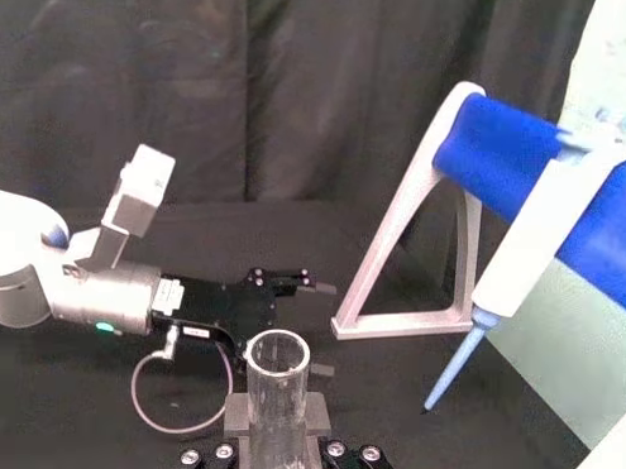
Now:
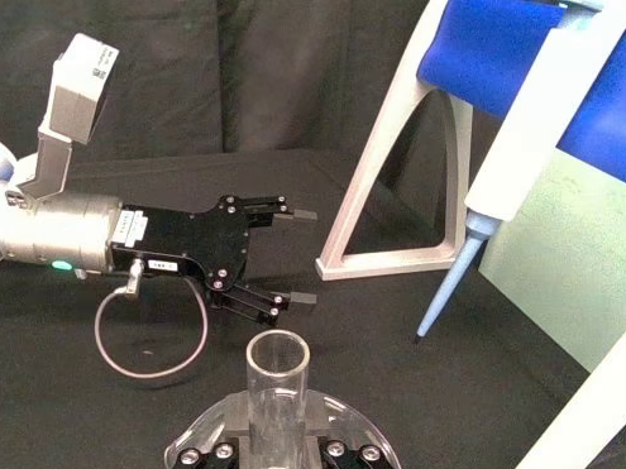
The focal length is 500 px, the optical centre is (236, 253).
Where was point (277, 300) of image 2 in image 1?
hidden
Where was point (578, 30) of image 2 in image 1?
[572, 166]
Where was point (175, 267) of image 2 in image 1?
[207, 334]
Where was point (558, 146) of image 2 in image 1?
[556, 255]
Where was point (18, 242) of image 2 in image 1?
[68, 305]
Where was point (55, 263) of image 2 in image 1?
[99, 324]
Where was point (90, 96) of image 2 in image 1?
[152, 203]
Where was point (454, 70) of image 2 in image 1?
[466, 167]
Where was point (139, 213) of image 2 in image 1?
[176, 282]
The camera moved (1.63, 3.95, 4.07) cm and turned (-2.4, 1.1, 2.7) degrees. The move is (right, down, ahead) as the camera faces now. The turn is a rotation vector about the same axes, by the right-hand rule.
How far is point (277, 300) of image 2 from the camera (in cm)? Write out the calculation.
Same point in image 1: hidden, so can't triangulate
Estimated depth ≈ 34.8 cm
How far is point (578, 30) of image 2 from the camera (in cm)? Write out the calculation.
Same point in image 1: (572, 166)
Lens distortion: small
With the camera's turn undone = (572, 166) rotated by (2.4, -1.1, -2.7) degrees = (556, 130)
Parallax in y = 130 − 30 = 100 px
Pixels from centre = 130 − 253 = -123 px
Depth = (focal length × move down − pixels from centre × move ahead) / parallax = (500 × 3.95 − (-123) × 4.07) / 100 = (1975 − (-500.61)) / 100 = 2475.61 / 100 = 24.8 cm
